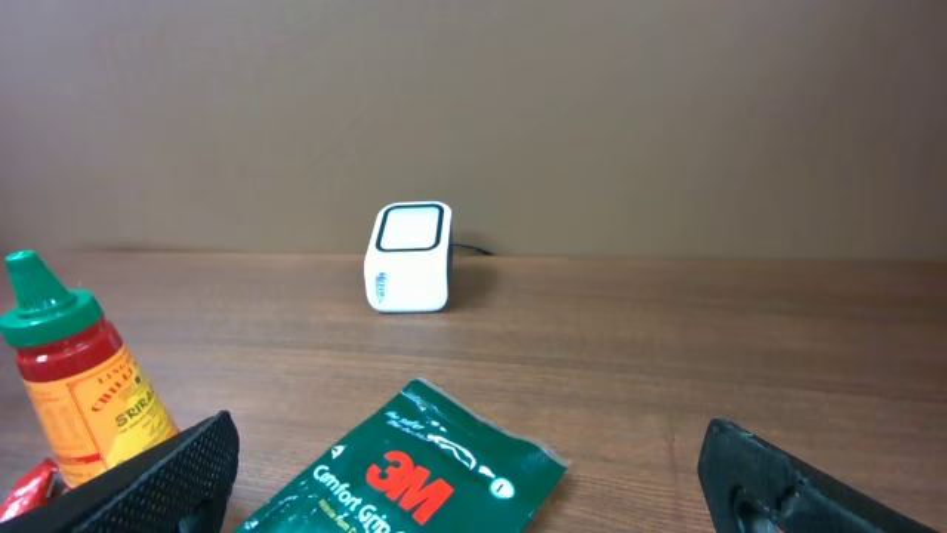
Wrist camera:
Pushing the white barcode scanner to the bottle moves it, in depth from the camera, closer
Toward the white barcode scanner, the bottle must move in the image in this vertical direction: up.
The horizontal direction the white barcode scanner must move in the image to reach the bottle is left.
